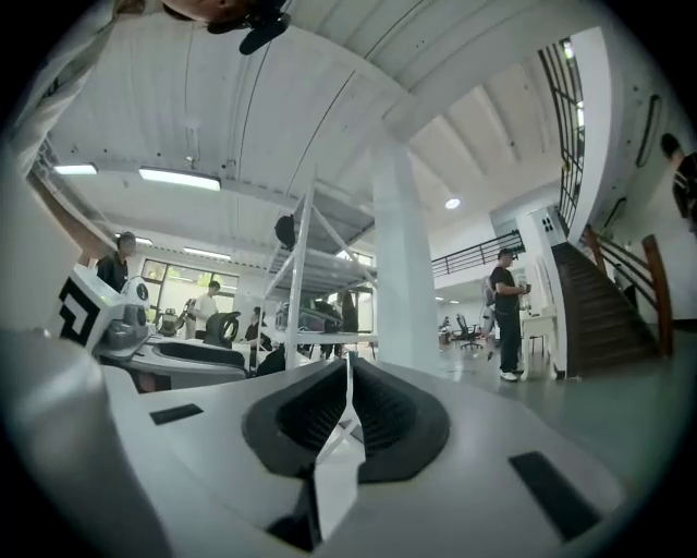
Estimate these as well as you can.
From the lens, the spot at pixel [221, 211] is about 235cm away.
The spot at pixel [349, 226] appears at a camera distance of 128cm.
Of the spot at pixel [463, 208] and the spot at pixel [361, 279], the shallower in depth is the spot at pixel [361, 279].
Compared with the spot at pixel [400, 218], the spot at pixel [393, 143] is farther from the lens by 25cm.
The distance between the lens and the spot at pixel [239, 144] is 131cm.
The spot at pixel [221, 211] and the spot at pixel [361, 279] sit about 285cm from each other.
